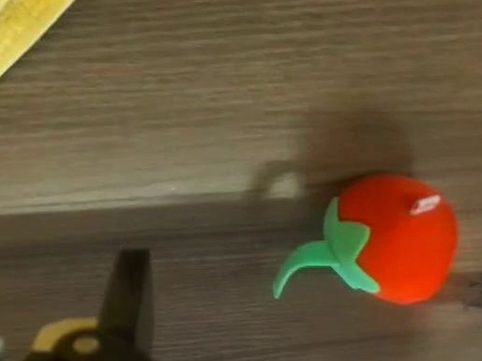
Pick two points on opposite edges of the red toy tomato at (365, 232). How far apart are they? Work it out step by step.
Real size ≈ 4.8 cm
Endpoints: (363, 291), (368, 176)
Apparent size = √((368 - 363)² + (291 - 176)²) = 115 px
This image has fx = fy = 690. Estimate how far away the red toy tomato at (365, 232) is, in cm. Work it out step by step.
Depth = focal length · real size / apparent size = 690 · 4.8 / 115 = 28.8 cm
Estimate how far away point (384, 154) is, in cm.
29.4
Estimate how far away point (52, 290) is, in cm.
31.0
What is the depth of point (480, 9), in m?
0.265
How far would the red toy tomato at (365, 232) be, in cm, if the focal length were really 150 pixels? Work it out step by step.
Depth = focal length · real size / apparent size = 150 · 4.8 / 115 = 6.3 cm
